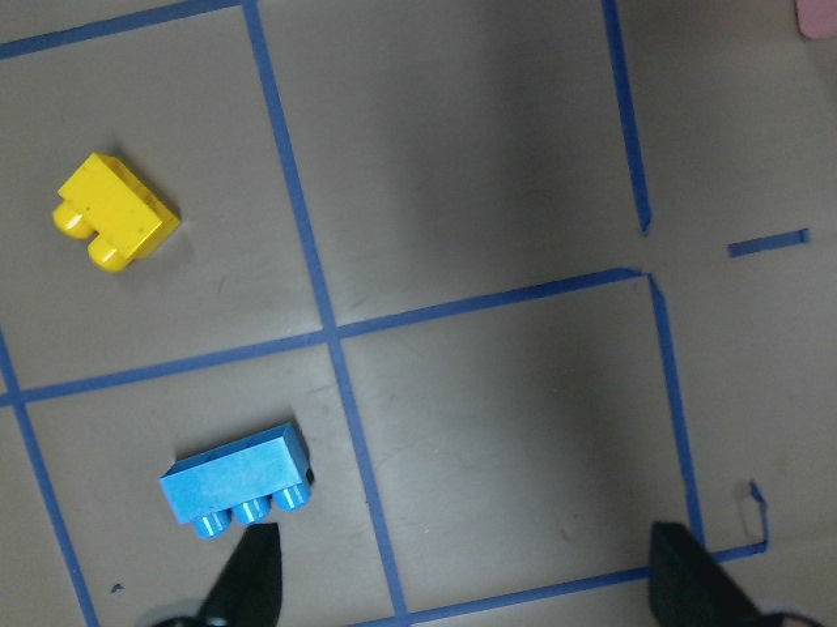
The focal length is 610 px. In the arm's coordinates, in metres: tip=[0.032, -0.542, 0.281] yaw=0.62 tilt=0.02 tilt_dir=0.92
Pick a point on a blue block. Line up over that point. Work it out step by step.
Blue block: at (213, 486)
Spot straight below the gripper: (433, 352)
Gap right in the picture ~ -0.158 m
Gap up in the picture ~ -0.089 m
Picture right, in the arm's axes = (cos(yaw), sin(yaw)) = (cos(0.62), sin(0.62)) = (0.814, 0.581)
Picture up, in the arm's axes = (-sin(yaw), cos(yaw)) = (-0.581, 0.814)
Move = gap right * picture right + gap up * picture up = -0.158 * (0.814, 0.581) + (-0.089) * (-0.581, 0.814) = (-0.077, -0.164) m
Goal = tip + move = (0.032, -0.542) + (-0.077, -0.164) = (-0.045, -0.706) m
Distance to move = sqrt((-0.077)**2 + (-0.164)**2) = 0.181 m
Lined up before the move (within 0.02 m)? 0.181 >= 0.02, so no
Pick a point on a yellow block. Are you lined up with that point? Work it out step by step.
Yellow block: at (109, 203)
Spot straight below the gripper: (433, 352)
Gap right in the picture ~ -0.212 m
Gap up in the picture ~ 0.109 m
Picture right, in the arm's axes = (cos(yaw), sin(yaw)) = (cos(0.62), sin(0.62)) = (0.814, 0.581)
Picture up, in the arm's axes = (-sin(yaw), cos(yaw)) = (-0.581, 0.814)
Move = gap right * picture right + gap up * picture up = -0.212 * (0.814, 0.581) + 0.109 * (-0.581, 0.814) = (-0.236, -0.034) m
Goal = tip + move = (0.032, -0.542) + (-0.236, -0.034) = (-0.204, -0.576) m
Distance to move = sqrt((-0.236)**2 + (-0.034)**2) = 0.238 m
Lined up (within 0.02 m)? 0.238 >= 0.02, so no
